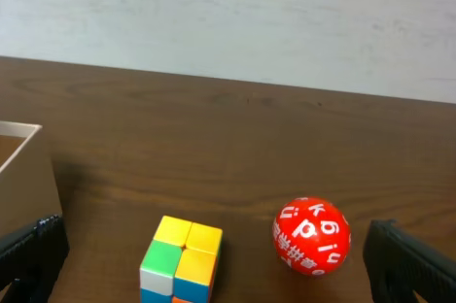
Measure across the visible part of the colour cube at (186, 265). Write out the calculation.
True size ≈ 4.9 cm
Edges: (145, 257), (215, 271)
Size in pixels = √((215 - 145)² + (271 - 257)²) = 71 px
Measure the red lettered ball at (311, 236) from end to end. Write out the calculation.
True size ≈ 6.0 cm
Edges: (287, 263), (336, 208)
Size in pixels = √((336 - 287)² + (263 - 208)²) = 74 px
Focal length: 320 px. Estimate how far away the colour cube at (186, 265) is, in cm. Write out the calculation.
Distance from the camera = focal length · true size / size in pixels = 320 · 4.9 / 71 = 22.1 cm
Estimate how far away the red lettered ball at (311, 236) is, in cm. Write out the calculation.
Distance from the camera = focal length · true size / size in pixels = 320 · 6.0 / 74 = 25.9 cm
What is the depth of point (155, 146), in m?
0.410
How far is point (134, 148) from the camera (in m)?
0.404
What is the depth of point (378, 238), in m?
0.087
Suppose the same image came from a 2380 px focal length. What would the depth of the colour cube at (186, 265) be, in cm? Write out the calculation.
Distance from the camera = focal length · true size / size in pixels = 2380 · 4.9 / 71 = 164.3 cm
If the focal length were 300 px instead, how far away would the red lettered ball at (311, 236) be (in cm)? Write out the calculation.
Distance from the camera = focal length · true size / size in pixels = 300 · 6.0 / 74 = 24.3 cm
